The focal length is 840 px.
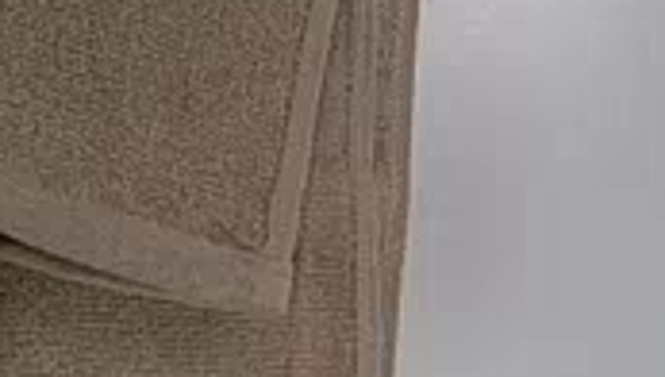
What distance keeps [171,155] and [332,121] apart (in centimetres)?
5.5

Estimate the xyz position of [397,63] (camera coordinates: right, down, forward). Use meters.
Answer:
(0.019, -0.040, 0.275)

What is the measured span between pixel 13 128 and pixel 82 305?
0.167ft

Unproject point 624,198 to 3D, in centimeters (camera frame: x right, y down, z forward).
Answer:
(10.0, 0.4, 31.6)

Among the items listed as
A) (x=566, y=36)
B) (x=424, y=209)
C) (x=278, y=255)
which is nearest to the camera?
(x=278, y=255)

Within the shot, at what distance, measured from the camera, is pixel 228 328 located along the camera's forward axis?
0.233m

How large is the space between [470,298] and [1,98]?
16.0cm

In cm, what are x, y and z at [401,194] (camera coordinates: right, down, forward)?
(2.0, 0.2, 26.7)

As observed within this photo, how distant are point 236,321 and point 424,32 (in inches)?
4.83

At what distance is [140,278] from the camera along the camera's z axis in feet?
0.689

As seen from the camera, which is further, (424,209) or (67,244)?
(424,209)

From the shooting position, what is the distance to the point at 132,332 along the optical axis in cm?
22.1

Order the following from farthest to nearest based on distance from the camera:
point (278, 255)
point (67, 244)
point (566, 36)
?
1. point (566, 36)
2. point (278, 255)
3. point (67, 244)

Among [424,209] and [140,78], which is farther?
[424,209]

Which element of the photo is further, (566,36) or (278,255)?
(566,36)

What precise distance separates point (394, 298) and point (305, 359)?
0.035 metres

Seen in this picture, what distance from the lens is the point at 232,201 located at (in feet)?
0.758

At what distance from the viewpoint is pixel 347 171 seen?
25.8 cm

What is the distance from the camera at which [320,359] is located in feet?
0.798

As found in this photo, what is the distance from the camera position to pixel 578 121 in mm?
314

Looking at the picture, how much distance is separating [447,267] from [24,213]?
0.140 metres

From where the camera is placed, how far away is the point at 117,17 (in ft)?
0.740

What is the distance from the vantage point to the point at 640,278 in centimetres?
31.1
